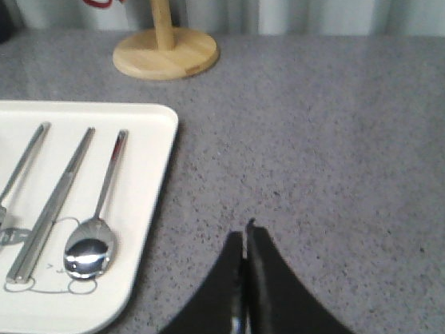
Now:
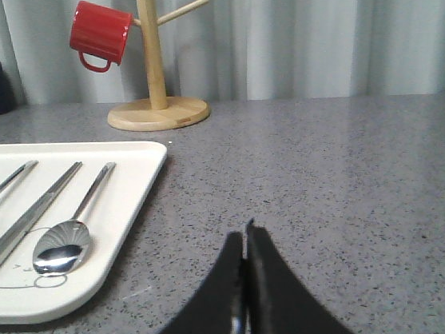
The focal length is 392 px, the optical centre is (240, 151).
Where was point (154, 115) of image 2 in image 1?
[162, 59]
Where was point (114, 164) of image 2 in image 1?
[127, 133]
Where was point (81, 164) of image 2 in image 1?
[93, 130]
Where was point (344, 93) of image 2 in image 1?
[363, 28]
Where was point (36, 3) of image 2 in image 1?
out of view
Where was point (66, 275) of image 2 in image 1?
[96, 280]
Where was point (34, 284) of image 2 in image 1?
[68, 290]
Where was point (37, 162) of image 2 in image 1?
[49, 125]
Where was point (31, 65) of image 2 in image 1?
out of view
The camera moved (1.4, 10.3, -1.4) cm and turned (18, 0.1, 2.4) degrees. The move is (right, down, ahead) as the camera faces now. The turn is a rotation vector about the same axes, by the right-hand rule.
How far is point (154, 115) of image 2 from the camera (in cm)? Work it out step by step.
In image 1: (162, 59)
Lens distortion: small
Corrected for the turn = (162, 59) rotated by (-18, -0.1, -2.4) degrees = (162, 187)
Parallax in y = 187 - 115 = 72 px
Pixels from centre = 187 - 151 = 36 px
Depth = (focal length * move down - pixels from centre * move ahead) / parallax = (392 * 10.3 - 36 * (-1.4)) / 72 = (4037.6 - (-50.4)) / 72 = 4088 / 72 = 56.8 cm
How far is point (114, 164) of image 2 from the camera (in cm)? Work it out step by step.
In image 1: (127, 133)
Lens distortion: small
Corrected for the turn = (127, 133) rotated by (-18, -0.1, -2.4) degrees = (124, 264)
Parallax in y = 264 - 164 = 100 px
Pixels from centre = 264 - 151 = 113 px
Depth = (focal length * move down - pixels from centre * move ahead) / parallax = (392 * 10.3 - 113 * (-1.4)) / 100 = (4037.6 - (-158.2)) / 100 = 4195.8 / 100 = 42.0 cm
